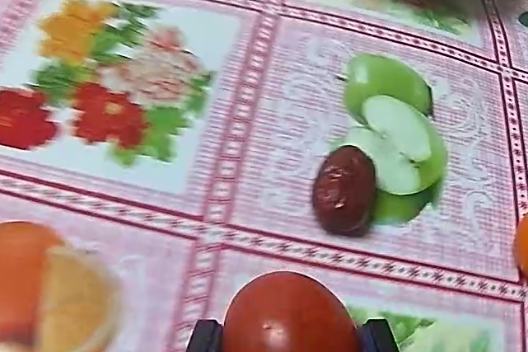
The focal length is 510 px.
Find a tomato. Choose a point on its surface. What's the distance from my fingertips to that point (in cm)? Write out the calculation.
Where the fingertips would meet: at (289, 335), depth ≈ 13.1 cm
Tomato: at (288, 344), depth ≈ 10.4 cm
Forward = object depth − fingertip depth = 10.4 − 13.1 = -2.7 cm
Right of the fingertips ≈ 0.0 cm
Down from the fingertips ≈ -0.5 cm
Straight-line distance = √(forward² + right² + down²) = √((-2.7)² + 0.0² + (-0.5)²) = 2.7 cm
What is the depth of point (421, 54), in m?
0.233
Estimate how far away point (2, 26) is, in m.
0.203
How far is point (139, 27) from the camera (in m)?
0.213
